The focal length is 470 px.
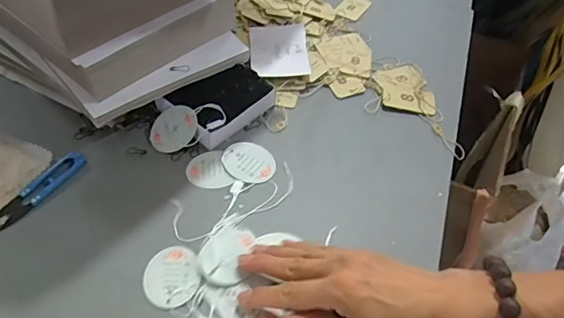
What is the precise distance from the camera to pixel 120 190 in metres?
0.474

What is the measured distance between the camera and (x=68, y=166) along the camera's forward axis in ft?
1.593

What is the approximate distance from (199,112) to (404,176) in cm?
23.1

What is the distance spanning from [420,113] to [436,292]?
264 mm

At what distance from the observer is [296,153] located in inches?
20.50

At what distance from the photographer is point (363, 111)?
567 mm

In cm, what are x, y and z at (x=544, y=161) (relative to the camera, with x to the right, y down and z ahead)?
(61.3, 0.7, 110.2)

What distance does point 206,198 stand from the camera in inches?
18.51

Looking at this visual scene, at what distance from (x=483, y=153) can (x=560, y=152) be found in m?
0.285

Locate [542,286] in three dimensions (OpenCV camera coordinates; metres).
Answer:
(0.185, 0.090, 0.335)

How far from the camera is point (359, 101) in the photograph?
0.575 metres

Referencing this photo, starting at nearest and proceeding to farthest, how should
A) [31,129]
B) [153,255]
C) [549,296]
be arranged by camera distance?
[549,296]
[153,255]
[31,129]

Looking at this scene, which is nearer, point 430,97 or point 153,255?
point 153,255

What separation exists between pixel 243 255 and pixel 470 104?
29.52 inches

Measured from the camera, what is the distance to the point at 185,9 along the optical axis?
509 mm

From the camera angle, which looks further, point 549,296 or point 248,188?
point 248,188

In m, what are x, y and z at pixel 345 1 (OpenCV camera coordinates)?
(0.097, -0.241, 0.723)

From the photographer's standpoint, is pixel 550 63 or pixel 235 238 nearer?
pixel 235 238

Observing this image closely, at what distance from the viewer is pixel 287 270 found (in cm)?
39.1

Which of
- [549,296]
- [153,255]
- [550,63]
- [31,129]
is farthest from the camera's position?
[550,63]

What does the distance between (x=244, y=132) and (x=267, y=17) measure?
8.20 inches

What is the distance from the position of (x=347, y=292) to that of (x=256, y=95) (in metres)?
0.255

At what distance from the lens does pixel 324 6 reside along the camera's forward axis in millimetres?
698
